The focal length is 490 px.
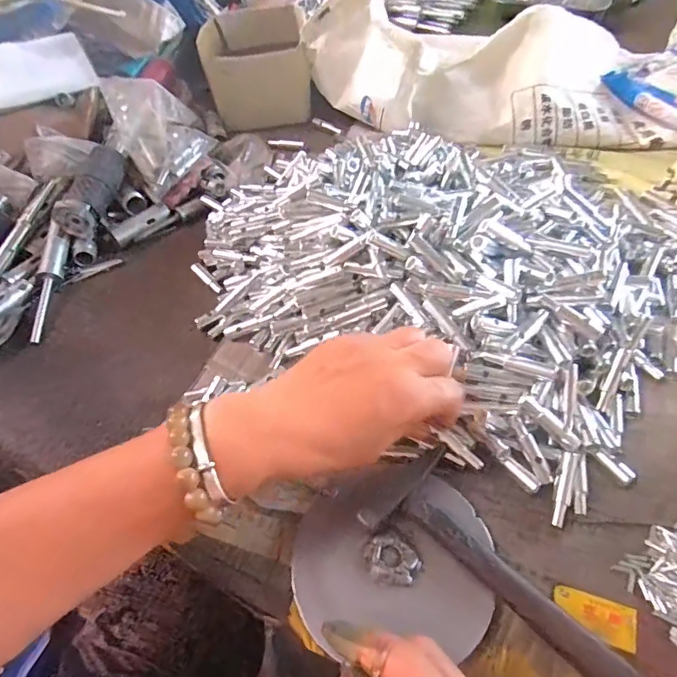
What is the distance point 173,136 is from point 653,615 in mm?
618

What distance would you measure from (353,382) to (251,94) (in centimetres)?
54.4

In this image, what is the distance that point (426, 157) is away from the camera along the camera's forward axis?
0.49m

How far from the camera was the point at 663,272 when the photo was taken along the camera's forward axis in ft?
1.53

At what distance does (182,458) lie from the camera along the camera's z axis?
26.5 centimetres

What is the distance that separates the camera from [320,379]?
31.0 centimetres

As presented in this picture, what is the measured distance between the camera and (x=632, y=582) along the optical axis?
1.008ft

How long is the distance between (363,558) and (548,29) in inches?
25.18

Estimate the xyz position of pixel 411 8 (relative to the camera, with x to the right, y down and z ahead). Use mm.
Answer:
(124, -561, 842)

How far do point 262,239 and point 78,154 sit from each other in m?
0.26

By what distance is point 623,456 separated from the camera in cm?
35.7

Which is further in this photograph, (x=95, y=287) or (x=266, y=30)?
(x=266, y=30)

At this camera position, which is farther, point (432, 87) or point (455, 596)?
point (432, 87)

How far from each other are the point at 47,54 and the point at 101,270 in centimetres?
29.9

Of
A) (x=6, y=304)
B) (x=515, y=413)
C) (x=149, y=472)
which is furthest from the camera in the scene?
(x=6, y=304)

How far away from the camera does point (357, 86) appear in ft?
2.10

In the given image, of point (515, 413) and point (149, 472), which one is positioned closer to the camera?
point (149, 472)

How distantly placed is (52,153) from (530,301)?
552mm

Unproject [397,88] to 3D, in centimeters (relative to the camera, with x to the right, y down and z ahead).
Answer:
(7.0, -29.6, 58.8)

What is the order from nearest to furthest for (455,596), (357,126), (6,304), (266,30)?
(455,596) < (6,304) < (357,126) < (266,30)

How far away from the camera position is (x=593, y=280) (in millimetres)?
385

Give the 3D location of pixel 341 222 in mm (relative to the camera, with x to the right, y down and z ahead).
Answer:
(2, -101, 432)

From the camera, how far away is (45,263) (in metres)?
0.51
